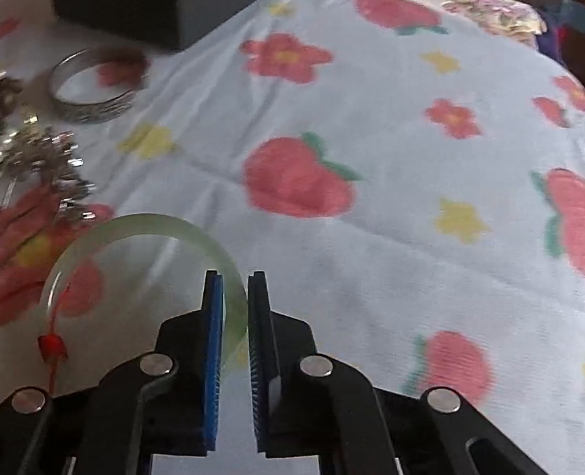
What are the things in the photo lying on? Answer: White cloth with red and yellow prints
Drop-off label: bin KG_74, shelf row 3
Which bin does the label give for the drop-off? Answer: Bin KG_74
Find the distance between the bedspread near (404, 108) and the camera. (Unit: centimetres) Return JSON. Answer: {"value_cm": 22}
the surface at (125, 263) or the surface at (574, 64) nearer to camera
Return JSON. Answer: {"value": "surface at (125, 263)"}
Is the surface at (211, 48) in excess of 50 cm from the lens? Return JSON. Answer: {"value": false}
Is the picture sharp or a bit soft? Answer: A bit soft and blurry
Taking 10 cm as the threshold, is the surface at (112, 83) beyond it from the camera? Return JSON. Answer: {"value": true}
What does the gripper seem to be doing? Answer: Reaching for or gripping a pale green ring
